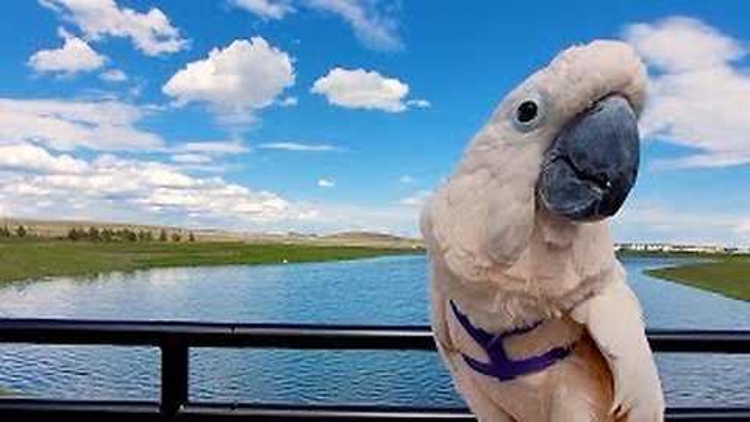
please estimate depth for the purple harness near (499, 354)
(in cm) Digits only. 84.6
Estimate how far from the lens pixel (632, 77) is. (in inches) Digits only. 31.4
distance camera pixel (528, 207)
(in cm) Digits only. 79.5
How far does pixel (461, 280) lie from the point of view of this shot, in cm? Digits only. 82.0
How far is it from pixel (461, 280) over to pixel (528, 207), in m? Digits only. 0.064
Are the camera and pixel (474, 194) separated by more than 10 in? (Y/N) Y
